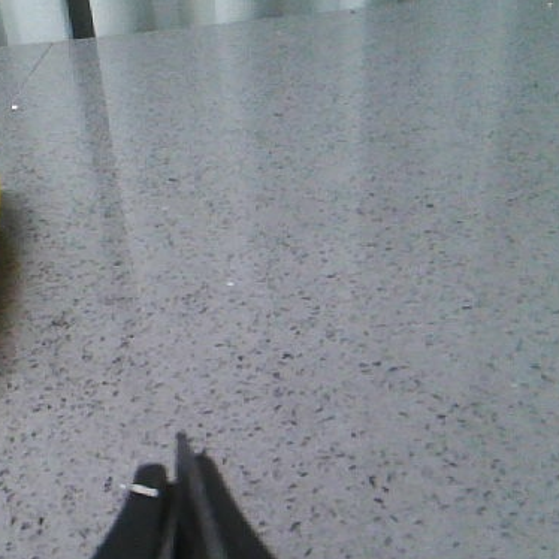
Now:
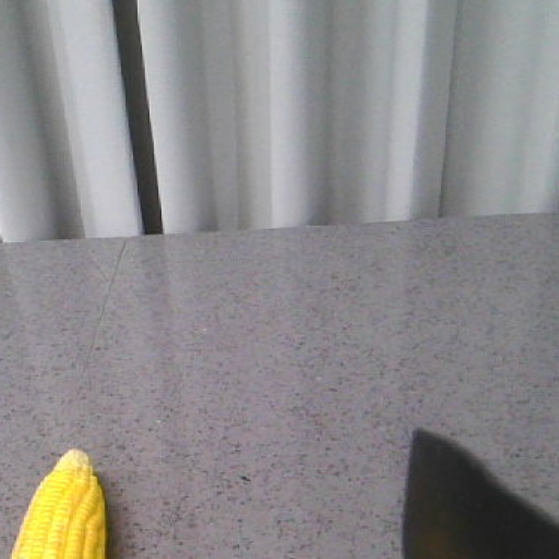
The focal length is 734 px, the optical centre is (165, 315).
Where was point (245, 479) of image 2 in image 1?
[174, 180]
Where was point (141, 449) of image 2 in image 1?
[53, 170]
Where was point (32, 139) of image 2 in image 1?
out of view
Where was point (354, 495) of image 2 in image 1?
[301, 179]
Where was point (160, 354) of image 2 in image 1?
[83, 110]
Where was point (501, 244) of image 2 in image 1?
[465, 12]
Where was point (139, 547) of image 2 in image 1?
[43, 235]
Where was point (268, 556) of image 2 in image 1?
[196, 228]
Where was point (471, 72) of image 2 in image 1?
out of view
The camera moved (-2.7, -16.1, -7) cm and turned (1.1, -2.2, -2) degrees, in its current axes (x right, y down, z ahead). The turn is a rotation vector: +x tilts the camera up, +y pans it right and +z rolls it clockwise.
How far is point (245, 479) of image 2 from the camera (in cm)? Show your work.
In image 1: (174, 180)
Lens distortion: small
With the camera's turn undone = (174, 180) rotated by (-1.1, 2.2, 2) degrees = (207, 195)
Disparity in y = 195 - 479 = -284 px
Pixels from centre = 195 - 315 = -120 px
Depth = (focal length × move down - pixels from centre × move ahead) / disparity = (734 × (-16.1) - (-120) × (-7)) / (-284) = (-11817.4 - 840) / (-284) = -12657.4 / (-284) = 44.6 cm
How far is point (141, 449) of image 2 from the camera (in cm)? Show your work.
In image 1: (53, 170)
Lens distortion: small
With the camera's turn undone = (53, 170) rotated by (-1.1, 2.2, 2) degrees = (87, 182)
Disparity in y = 182 - 449 = -267 px
Pixels from centre = 182 - 315 = -133 px
Depth = (focal length × move down - pixels from centre × move ahead) / disparity = (734 × (-16.1) - (-133) × (-7)) / (-267) = (-11817.4 - 931) / (-267) = -12748.4 / (-267) = 47.7 cm
